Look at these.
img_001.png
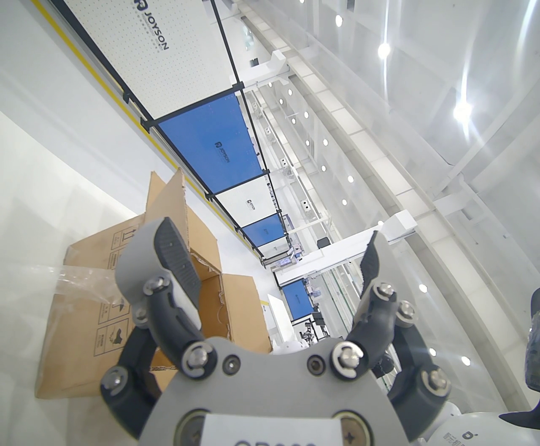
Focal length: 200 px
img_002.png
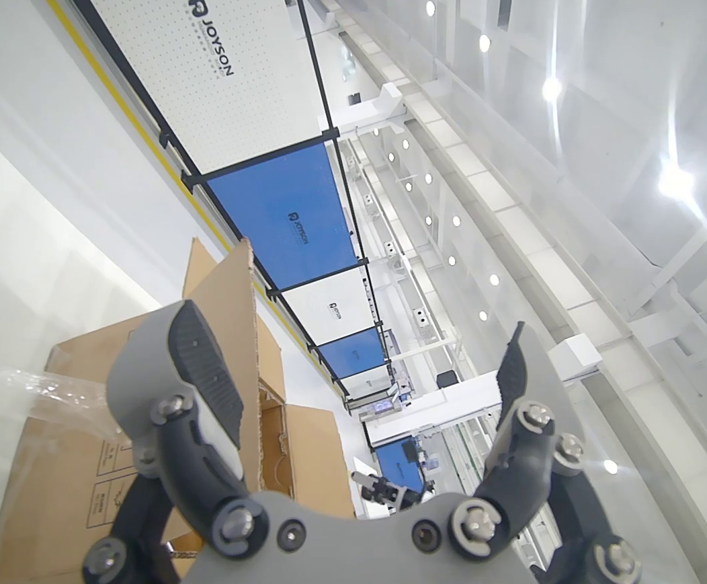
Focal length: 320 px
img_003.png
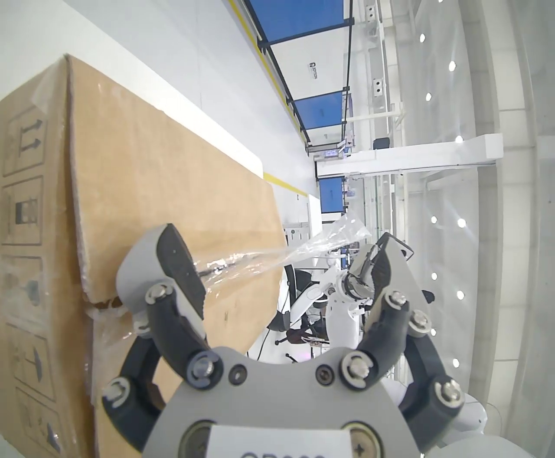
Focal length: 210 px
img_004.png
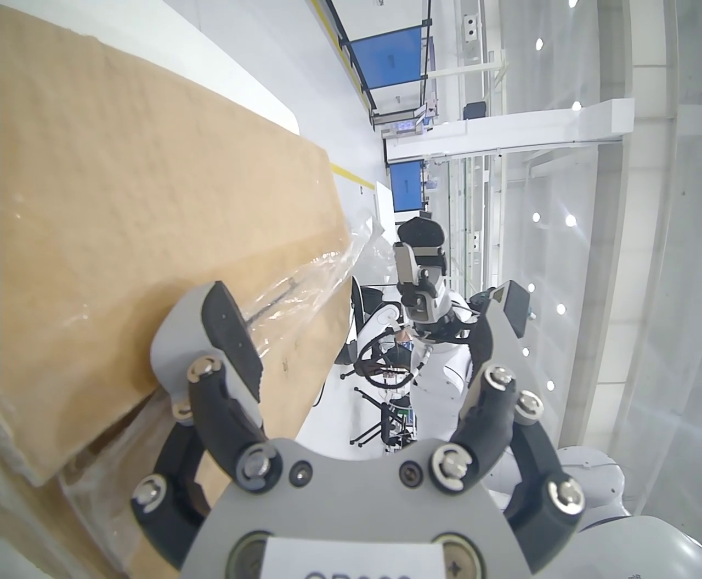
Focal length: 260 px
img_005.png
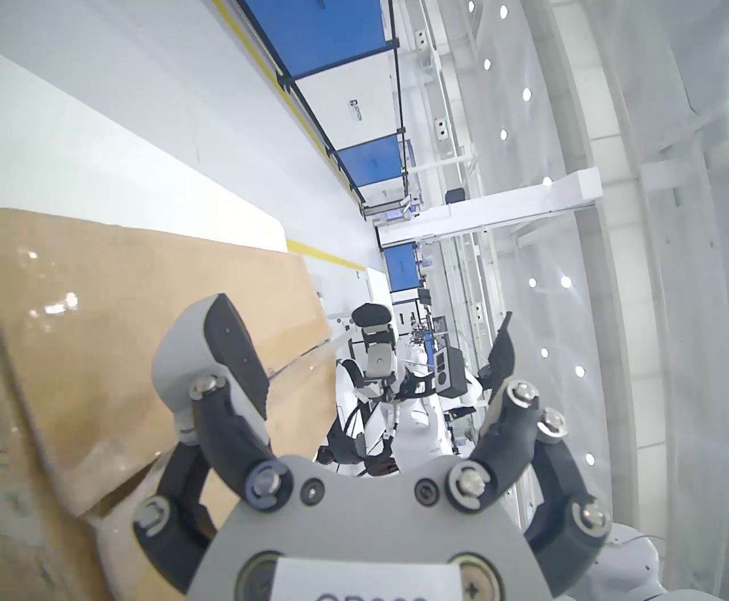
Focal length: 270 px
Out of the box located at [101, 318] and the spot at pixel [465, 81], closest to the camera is the box located at [101, 318].
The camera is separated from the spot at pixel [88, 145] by 27 centimetres.
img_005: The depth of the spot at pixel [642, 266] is 402 centimetres.
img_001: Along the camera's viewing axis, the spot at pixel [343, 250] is 738 centimetres out.
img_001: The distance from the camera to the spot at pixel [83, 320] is 28 centimetres.
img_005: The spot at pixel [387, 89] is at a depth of 291 centimetres.
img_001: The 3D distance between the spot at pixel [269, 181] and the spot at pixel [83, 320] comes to 358 centimetres.
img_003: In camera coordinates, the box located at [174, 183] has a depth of 15 centimetres.
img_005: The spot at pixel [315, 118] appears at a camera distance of 318 centimetres.
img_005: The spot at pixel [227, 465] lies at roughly 6 centimetres from the camera.
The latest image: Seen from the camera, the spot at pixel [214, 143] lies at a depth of 146 centimetres.
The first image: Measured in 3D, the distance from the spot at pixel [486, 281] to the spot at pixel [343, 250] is 439 centimetres.
